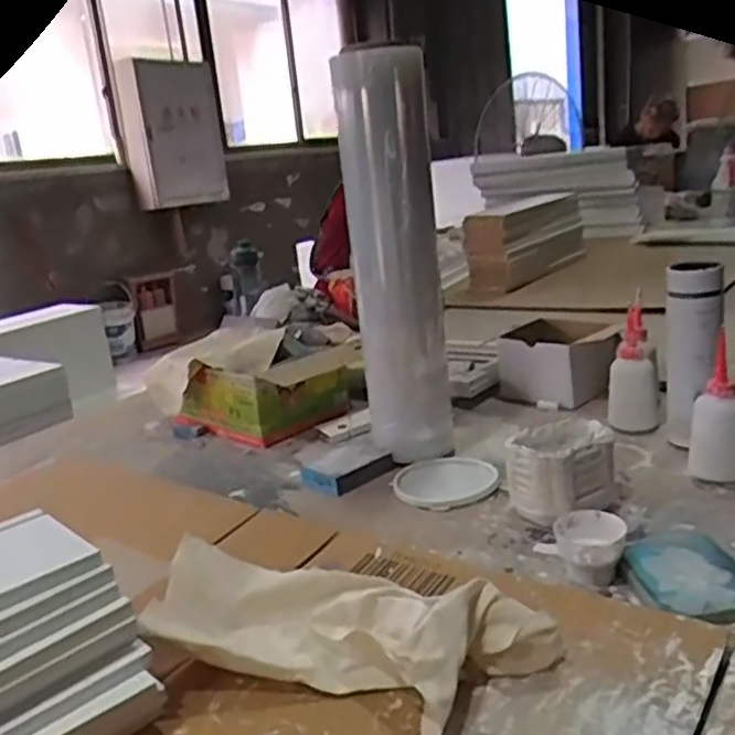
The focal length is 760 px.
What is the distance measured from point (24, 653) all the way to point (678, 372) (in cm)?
80.3

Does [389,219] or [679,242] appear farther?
[679,242]

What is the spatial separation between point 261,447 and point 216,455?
66 millimetres

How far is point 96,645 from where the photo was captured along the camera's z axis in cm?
54.2

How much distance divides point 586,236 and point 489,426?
1.709m

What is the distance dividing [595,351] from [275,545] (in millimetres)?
579

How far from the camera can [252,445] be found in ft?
3.638

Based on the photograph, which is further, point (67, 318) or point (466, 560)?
point (67, 318)

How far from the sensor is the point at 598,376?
1.165 m

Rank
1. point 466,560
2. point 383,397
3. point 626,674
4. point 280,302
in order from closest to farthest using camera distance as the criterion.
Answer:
point 626,674 → point 466,560 → point 383,397 → point 280,302

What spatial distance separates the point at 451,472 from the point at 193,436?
43.2cm

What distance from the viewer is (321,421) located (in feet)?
3.772

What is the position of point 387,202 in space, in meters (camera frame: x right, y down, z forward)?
(0.024, -0.192, 0.889)

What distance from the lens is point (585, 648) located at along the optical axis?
597mm

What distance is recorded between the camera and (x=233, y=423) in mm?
1142

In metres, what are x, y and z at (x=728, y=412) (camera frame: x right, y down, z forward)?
(0.418, 0.052, 0.882)

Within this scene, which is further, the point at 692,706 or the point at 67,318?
the point at 67,318

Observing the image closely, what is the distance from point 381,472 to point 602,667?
45.2 cm

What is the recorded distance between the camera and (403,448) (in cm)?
102.1

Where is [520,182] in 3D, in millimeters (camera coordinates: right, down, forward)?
(525, -635, 2621)

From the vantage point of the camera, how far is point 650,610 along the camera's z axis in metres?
0.629

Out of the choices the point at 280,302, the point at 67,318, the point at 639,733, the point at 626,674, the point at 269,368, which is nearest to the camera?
the point at 639,733

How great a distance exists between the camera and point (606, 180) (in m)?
2.550
